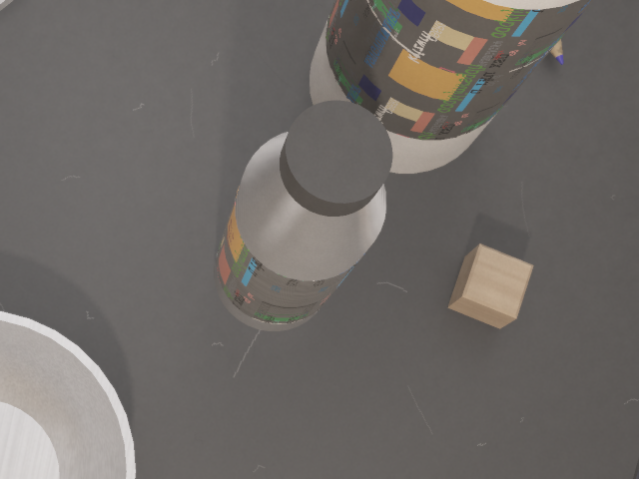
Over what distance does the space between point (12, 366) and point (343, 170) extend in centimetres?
16.5

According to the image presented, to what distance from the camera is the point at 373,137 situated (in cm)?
32.9

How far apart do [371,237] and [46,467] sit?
15.4 centimetres

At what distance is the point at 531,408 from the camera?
466 millimetres

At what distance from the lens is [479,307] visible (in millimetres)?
455

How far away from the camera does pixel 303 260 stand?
14.09 inches

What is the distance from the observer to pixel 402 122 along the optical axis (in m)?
0.432

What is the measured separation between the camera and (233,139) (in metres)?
0.475

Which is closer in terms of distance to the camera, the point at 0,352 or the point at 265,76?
the point at 0,352

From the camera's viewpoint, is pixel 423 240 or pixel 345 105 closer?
pixel 345 105

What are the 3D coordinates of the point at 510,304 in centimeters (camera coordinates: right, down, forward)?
(7.3, 2.5, 45.1)

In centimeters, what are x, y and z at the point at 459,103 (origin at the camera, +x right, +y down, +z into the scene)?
(4.8, -4.7, 40.9)

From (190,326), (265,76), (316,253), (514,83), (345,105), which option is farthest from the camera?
(265,76)

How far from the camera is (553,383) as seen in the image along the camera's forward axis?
470mm

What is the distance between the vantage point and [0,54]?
1.535 feet

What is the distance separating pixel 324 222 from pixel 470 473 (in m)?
0.159

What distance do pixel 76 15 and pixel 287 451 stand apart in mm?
193
